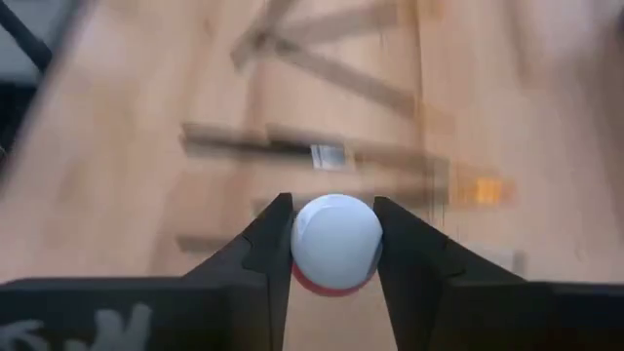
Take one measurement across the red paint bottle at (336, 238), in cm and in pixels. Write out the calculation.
Actual size ≈ 2.8 cm
Opposite edges: (336, 194), (336, 295)
Size in pixels = 295 - 194 = 101 px
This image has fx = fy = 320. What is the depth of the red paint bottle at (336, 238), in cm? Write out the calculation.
Depth = focal length * actual size / size in pixels = 320 * 2.8 / 101 = 8.9 cm
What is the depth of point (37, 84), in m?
0.29
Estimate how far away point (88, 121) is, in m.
0.27
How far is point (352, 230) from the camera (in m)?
0.09
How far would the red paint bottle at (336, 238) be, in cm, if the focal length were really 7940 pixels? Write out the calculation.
Depth = focal length * actual size / size in pixels = 7940 * 2.8 / 101 = 220.1 cm
